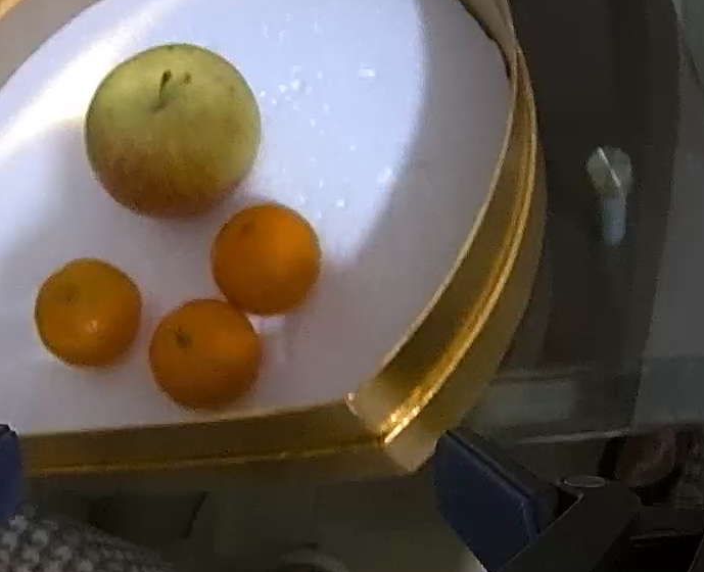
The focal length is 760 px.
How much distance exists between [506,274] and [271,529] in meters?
0.533

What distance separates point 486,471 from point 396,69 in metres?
0.267

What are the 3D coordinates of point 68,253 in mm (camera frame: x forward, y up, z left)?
(364, 16, 141)

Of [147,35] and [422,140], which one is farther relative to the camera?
[147,35]

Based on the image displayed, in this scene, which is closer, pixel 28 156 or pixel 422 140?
pixel 422 140

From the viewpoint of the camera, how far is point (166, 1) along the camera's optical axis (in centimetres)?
41.6

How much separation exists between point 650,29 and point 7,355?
389 millimetres

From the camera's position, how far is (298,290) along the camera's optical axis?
30.1 centimetres

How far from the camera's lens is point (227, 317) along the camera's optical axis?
0.923ft

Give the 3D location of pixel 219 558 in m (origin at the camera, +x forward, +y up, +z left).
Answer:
(0.677, -0.255, 0.118)

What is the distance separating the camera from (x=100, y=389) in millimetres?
324

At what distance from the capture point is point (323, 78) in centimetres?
35.7

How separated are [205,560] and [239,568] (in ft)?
0.109

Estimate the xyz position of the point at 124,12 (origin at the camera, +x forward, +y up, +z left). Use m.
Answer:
(0.423, 0.165, 0.132)

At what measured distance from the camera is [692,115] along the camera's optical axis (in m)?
0.367

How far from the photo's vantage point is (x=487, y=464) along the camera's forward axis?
0.112 m

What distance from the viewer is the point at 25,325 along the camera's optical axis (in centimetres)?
35.5

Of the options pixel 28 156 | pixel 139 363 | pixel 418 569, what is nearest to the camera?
pixel 139 363

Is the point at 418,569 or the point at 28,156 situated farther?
the point at 418,569

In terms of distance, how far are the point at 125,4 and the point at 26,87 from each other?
0.079 metres

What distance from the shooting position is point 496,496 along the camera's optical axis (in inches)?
4.21

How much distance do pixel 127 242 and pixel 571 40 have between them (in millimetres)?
268

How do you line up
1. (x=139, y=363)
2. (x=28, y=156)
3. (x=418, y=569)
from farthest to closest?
(x=418, y=569)
(x=28, y=156)
(x=139, y=363)
